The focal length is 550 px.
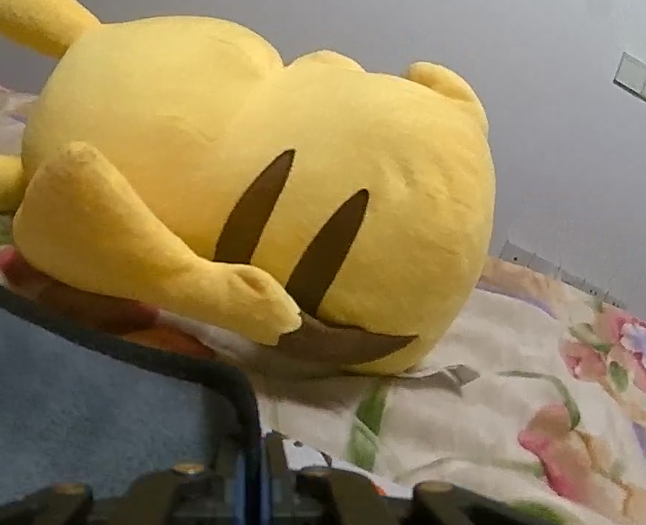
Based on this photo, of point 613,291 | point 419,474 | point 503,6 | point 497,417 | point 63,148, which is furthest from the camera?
point 613,291

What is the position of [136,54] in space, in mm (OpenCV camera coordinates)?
(-136, -162, 377)

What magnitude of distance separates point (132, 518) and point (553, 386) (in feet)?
1.766

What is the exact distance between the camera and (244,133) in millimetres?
381

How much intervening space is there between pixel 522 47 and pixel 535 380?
1.064 metres

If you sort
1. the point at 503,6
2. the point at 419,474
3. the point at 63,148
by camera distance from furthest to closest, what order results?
the point at 503,6 > the point at 419,474 > the point at 63,148

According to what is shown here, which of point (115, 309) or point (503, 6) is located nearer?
point (115, 309)

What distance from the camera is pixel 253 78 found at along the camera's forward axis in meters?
0.399

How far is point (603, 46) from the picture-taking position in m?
1.229

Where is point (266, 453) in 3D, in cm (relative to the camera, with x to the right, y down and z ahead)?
(-1.2, 4.4, 11.9)

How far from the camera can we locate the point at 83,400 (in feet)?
0.524

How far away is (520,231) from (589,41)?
22.28 inches

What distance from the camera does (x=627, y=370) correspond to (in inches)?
24.45

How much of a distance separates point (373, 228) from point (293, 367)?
0.142 meters

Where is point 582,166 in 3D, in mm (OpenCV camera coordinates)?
(709, -273, 1356)

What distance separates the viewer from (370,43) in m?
1.362

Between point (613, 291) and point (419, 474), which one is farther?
point (613, 291)

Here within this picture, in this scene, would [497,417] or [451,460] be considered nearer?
[451,460]

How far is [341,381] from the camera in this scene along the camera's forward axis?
1.407 feet

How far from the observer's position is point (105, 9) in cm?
144.2

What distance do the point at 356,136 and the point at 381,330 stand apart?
0.445ft

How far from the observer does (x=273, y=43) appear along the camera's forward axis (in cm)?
140.7

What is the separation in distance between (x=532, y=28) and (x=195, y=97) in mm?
1200
